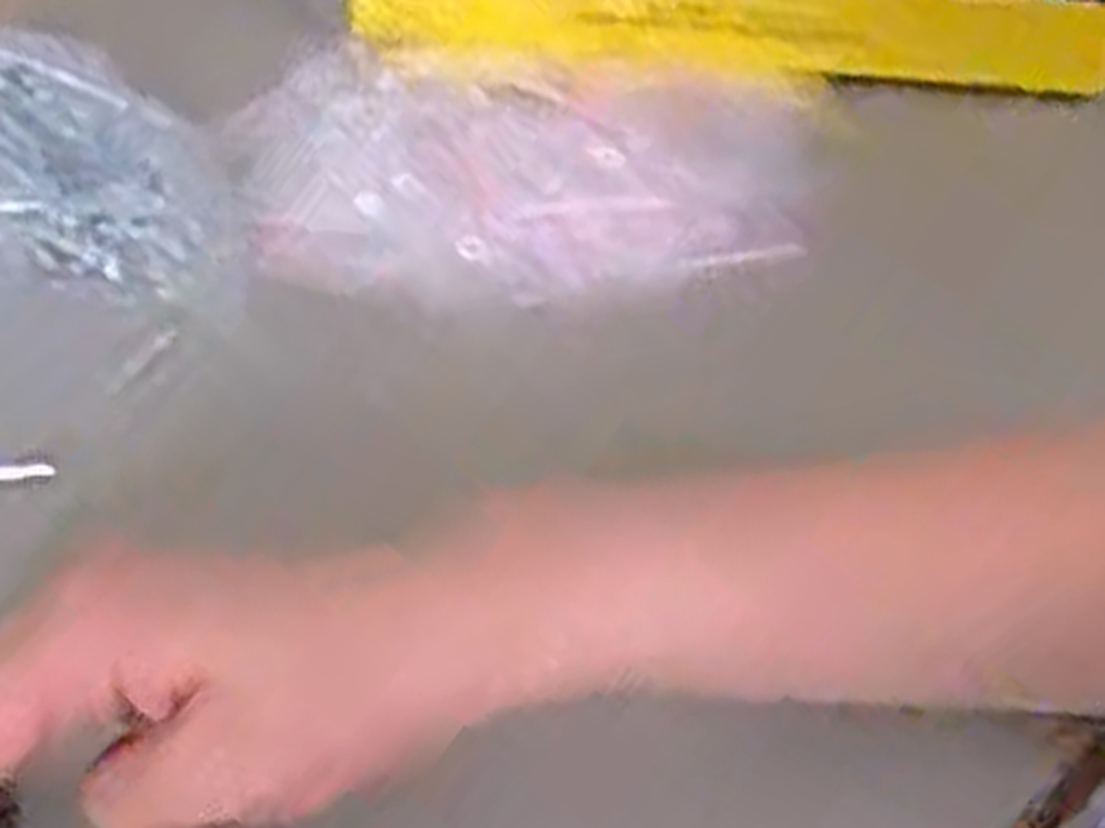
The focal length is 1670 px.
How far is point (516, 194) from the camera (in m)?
0.59
